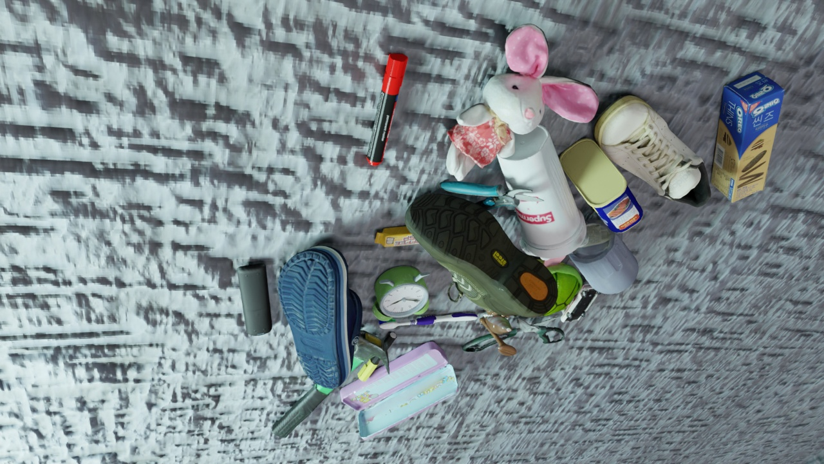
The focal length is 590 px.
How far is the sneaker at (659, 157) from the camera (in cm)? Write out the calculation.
Opposite edges: (605, 110), (704, 203)
Actual size across the line of sight ~ 19.3 cm
Size in pixels = sqrt((704 - 605)**2 + (203 - 110)**2) = 136 px
Distance from the camera = focal length * actual size / size in pixels = 590 * 19.3 / 136 = 83.7 cm
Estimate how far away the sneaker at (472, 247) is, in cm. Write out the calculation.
Opposite edges: (418, 196), (542, 315)
Actual size across the line of sight ~ 25.0 cm
Size in pixels = sqrt((542 - 418)**2 + (315 - 196)**2) = 172 px
Distance from the camera = focal length * actual size / size in pixels = 590 * 25.0 / 172 = 85.8 cm
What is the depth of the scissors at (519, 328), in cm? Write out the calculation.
Opposite edges: (462, 345), (565, 333)
Actual size across the line of sight ~ 19.7 cm
Size in pixels = sqrt((565 - 462)**2 + (345 - 333)**2) = 104 px
Distance from the camera = focal length * actual size / size in pixels = 590 * 19.7 / 104 = 111.8 cm
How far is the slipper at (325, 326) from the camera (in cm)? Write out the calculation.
Opposite edges: (302, 250), (344, 381)
Actual size across the line of sight ~ 20.6 cm
Size in pixels = sqrt((344 - 302)**2 + (381 - 250)**2) = 138 px
Distance from the camera = focal length * actual size / size in pixels = 590 * 20.6 / 138 = 88.1 cm
